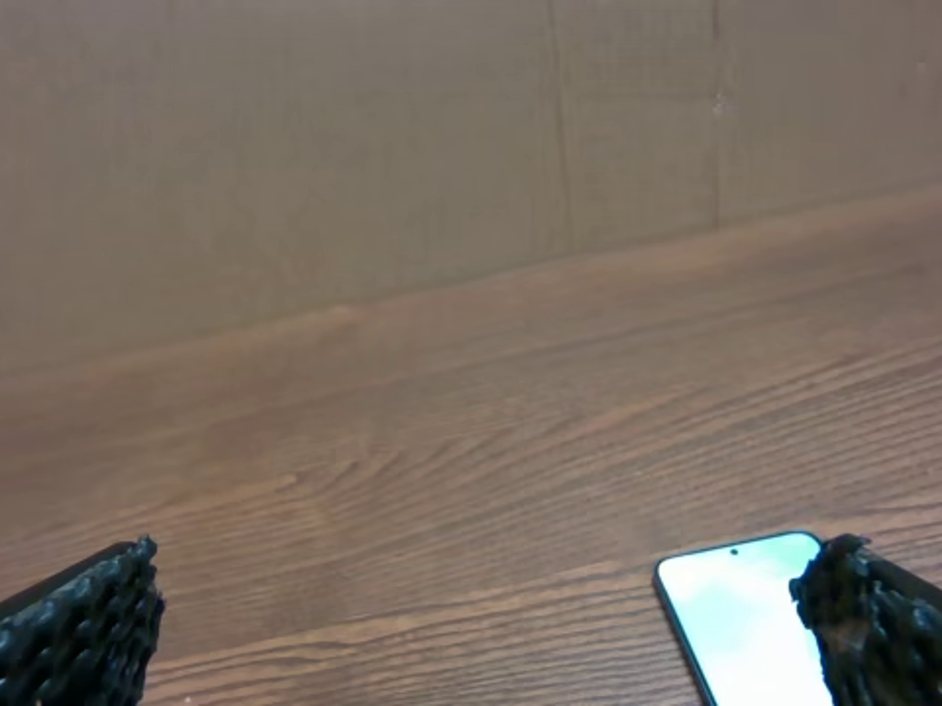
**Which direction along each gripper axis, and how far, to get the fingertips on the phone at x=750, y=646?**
11.5 centimeters to the right, 14.2 centimeters down, 10.4 centimeters forward

